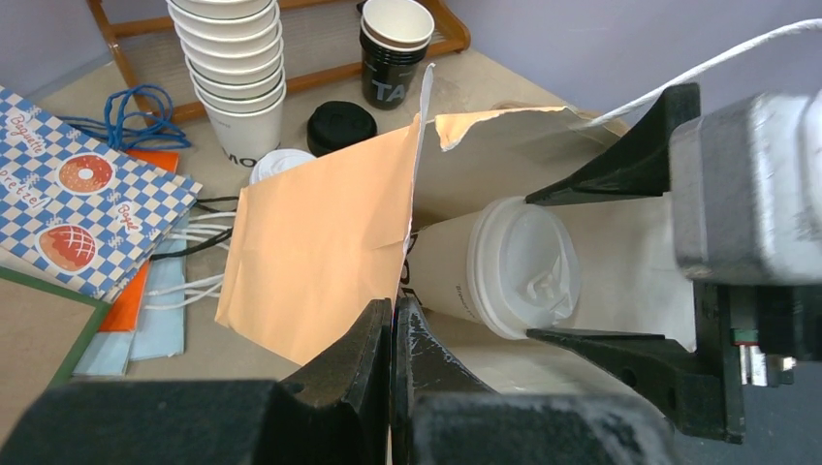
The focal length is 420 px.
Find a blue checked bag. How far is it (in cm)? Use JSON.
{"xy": [87, 184], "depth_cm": 40.7}
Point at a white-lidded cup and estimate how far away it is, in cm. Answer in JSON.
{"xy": [523, 265], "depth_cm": 25.1}
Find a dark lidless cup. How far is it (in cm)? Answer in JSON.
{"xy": [395, 48], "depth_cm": 49.4}
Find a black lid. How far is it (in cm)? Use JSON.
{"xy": [341, 126], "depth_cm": 52.2}
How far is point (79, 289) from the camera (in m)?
0.367
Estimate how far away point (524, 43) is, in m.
0.715
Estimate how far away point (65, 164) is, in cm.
41.0
